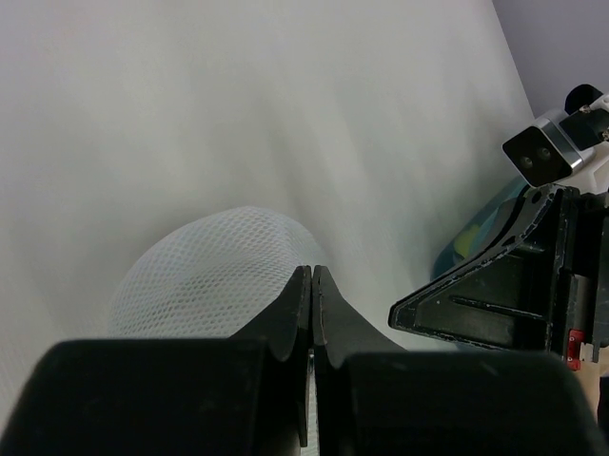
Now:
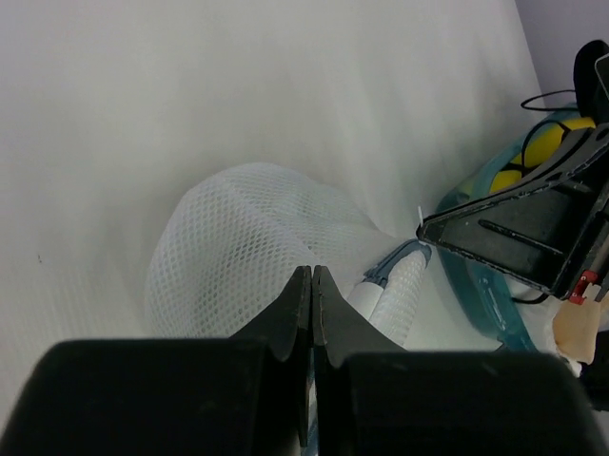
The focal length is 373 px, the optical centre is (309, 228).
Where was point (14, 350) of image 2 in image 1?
out of view
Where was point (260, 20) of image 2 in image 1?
[247, 105]
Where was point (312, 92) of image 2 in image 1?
[303, 168]
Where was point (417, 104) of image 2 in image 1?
[409, 158]
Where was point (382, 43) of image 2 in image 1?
[370, 103]
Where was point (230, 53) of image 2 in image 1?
[220, 145]
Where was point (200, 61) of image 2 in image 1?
[190, 159]
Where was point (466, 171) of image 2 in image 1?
[462, 218]
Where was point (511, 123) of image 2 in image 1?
[506, 158]
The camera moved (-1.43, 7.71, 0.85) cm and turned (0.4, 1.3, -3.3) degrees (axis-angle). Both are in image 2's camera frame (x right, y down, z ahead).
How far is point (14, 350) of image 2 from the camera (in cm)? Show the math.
Match in image 1: out of view, so can't triangulate
Estimated depth ~ 22.5 cm
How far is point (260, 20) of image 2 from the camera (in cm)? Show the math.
Match in image 1: (247, 105)
Lens distortion: small
With the camera's turn undone = (247, 105) rotated by (-0.4, -1.3, 3.3) degrees = (246, 104)
Shift in y = 104 - 20 = 84 px
Pixels from centre = 104 - 228 = -124 px
Depth = (focal length * move down - pixels from centre * move ahead) / shift = (373 * 7.71 - (-124) * 0.85) / 84 = (2875.83 - (-105.4)) / 84 = 2981.23 / 84 = 35.5 cm
